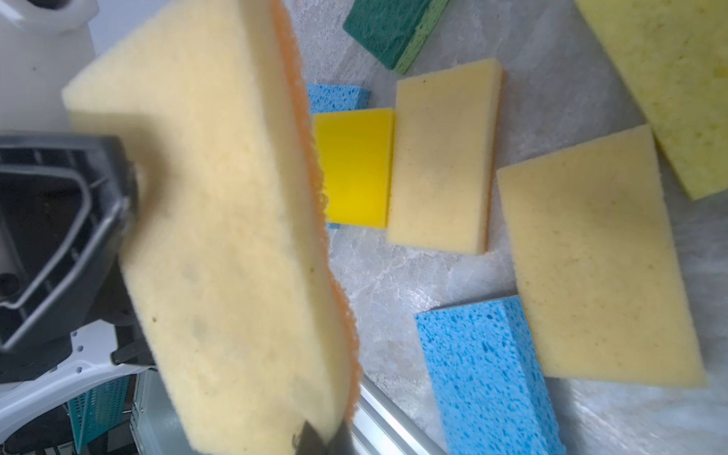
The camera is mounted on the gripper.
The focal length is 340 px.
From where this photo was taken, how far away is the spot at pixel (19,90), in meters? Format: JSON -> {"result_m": 0.108}
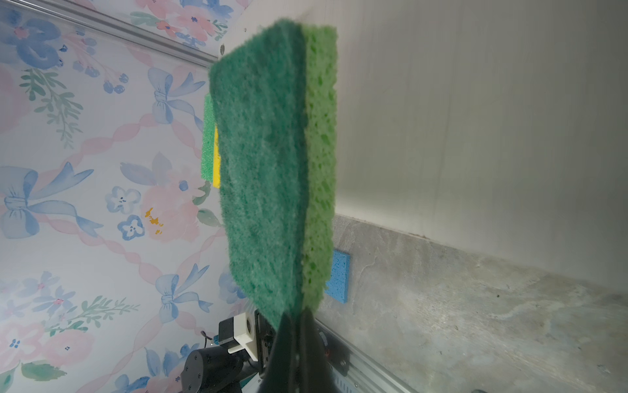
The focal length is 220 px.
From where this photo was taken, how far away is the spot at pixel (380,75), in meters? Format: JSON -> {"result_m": 0.124}
